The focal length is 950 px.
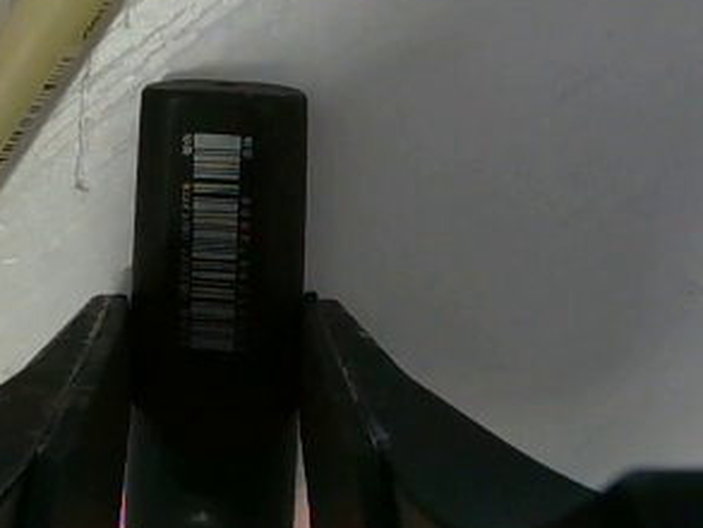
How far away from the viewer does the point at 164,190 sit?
0.13 metres

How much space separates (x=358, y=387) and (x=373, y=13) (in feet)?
0.19

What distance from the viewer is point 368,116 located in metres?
0.14

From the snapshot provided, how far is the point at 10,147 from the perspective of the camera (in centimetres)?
13.7

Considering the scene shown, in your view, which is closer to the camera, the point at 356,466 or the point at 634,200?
the point at 356,466

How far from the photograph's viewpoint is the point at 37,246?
0.15 m

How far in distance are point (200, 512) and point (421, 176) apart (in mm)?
61

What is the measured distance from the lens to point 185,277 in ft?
0.44

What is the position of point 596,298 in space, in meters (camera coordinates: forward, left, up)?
(0.151, -0.037, -0.005)

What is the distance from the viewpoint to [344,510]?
0.09 metres

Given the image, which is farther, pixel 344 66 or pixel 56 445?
pixel 344 66

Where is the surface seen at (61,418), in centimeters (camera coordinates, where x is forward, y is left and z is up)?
(9.2, 2.9, -1.5)

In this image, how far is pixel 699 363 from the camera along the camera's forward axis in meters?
0.15

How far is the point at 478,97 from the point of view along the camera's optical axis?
0.14 meters

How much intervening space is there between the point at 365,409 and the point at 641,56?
7.1 cm

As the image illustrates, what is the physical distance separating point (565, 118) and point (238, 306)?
0.05 meters

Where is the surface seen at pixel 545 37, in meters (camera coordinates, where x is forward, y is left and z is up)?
(0.137, -0.027, 0.032)

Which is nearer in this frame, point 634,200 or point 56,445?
point 56,445

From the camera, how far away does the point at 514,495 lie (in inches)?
3.00

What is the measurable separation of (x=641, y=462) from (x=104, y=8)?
0.360 ft

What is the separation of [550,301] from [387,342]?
26 millimetres
